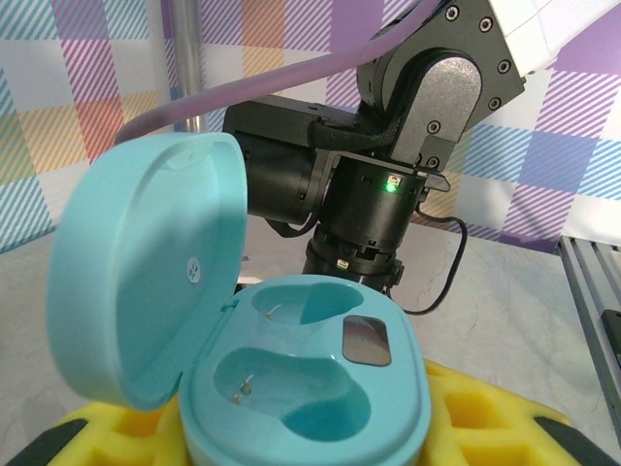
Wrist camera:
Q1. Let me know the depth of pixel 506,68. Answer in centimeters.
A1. The camera is 18.0 cm from pixel 506,68.

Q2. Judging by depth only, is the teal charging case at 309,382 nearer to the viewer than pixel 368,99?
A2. yep

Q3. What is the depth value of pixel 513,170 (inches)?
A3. It's roughly 24.8 in from the lens.

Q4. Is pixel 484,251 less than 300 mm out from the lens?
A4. nope

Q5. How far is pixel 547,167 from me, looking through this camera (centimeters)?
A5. It's about 60.7 cm away.

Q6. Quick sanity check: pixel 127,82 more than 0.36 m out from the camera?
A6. yep

